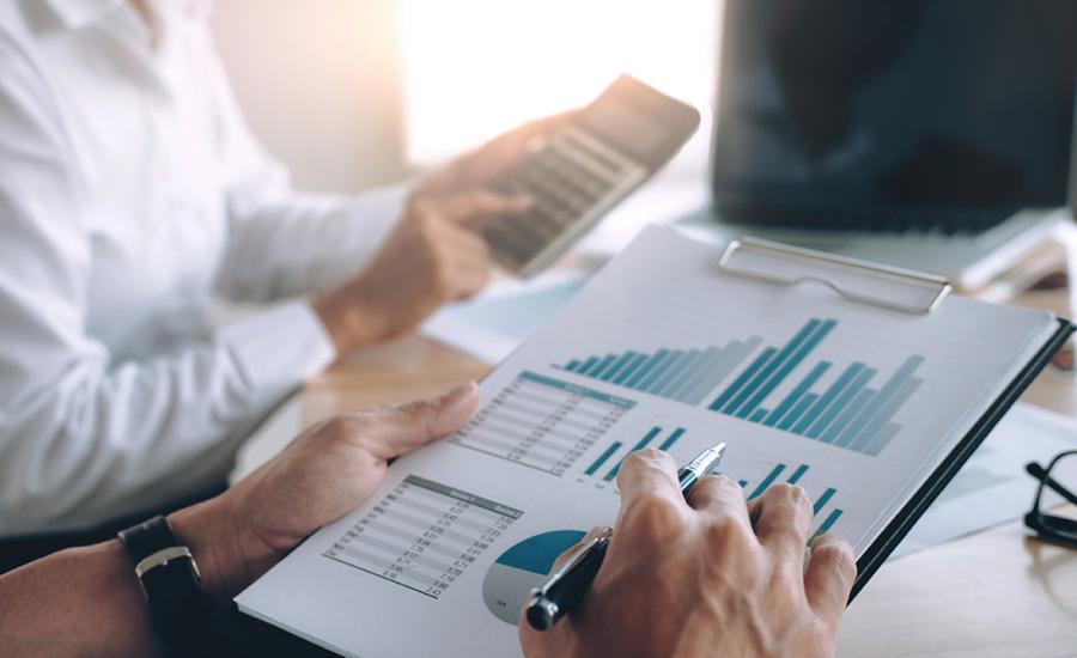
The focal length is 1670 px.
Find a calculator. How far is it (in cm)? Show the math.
Location: (585, 171)
Edge pixels: (494, 255), (669, 97)
Span in the image = sqrt((669 - 494)**2 + (255 - 97)**2) = 236 px
True span ~ 18.3 cm
Depth = focal length * true span / span in the image = 1670 * 18.3 / 236 = 129.5 cm
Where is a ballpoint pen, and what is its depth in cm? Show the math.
Location: (594, 555)
Edge pixels: (529, 620), (723, 443)
Span in the image = sqrt((723 - 529)**2 + (620 - 443)**2) = 263 px
True span ~ 12.5 cm
Depth = focal length * true span / span in the image = 1670 * 12.5 / 263 = 79.4 cm
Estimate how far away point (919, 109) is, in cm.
144.3
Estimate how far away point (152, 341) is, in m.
1.40
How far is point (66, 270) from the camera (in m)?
1.20
